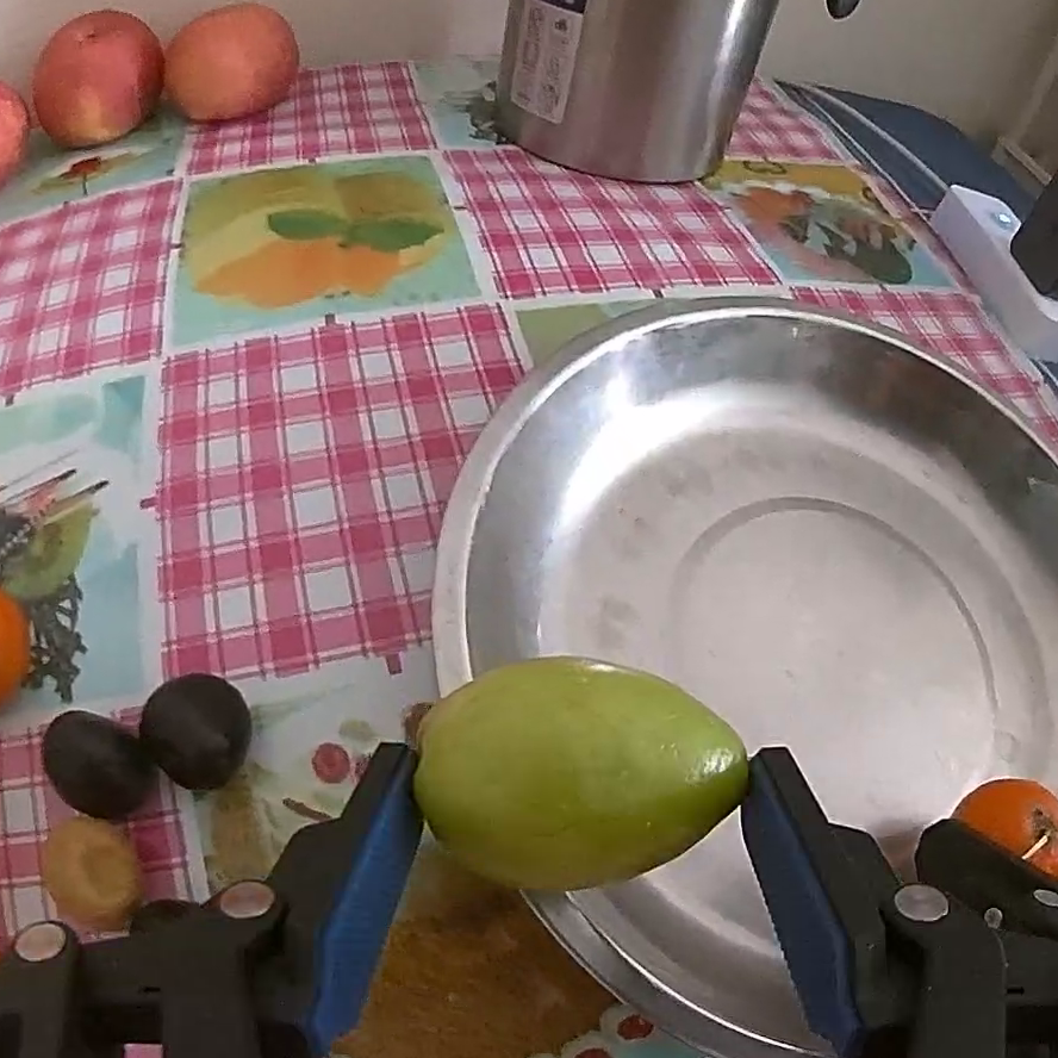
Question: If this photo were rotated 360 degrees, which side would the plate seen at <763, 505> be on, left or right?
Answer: right

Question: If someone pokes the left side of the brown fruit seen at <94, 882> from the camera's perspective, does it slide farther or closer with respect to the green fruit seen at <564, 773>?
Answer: closer

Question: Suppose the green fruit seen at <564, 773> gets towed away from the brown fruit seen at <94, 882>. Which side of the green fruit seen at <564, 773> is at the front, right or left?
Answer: right

